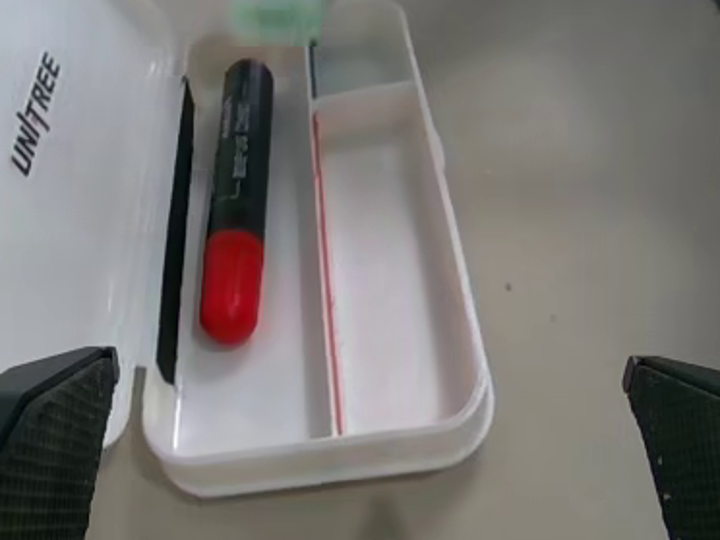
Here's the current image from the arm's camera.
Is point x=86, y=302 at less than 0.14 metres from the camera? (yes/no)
No
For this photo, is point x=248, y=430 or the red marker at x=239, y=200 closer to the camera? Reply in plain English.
Point x=248, y=430 and the red marker at x=239, y=200 differ in depth, and the closer of them is point x=248, y=430.
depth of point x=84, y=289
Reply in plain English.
The distance from the camera to point x=84, y=289 comes out to 0.194 metres.
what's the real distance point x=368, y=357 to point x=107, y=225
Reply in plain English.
In the real scene, point x=368, y=357 and point x=107, y=225 are separated by 0.083 metres, point to point.
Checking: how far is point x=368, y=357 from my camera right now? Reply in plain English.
Seen from the camera, point x=368, y=357 lies at a depth of 0.198 metres.
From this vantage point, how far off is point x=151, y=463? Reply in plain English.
Measured from the camera, point x=151, y=463 is 0.186 metres away.
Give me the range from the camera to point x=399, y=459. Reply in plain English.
Point x=399, y=459 lies at roughly 0.169 metres from the camera.
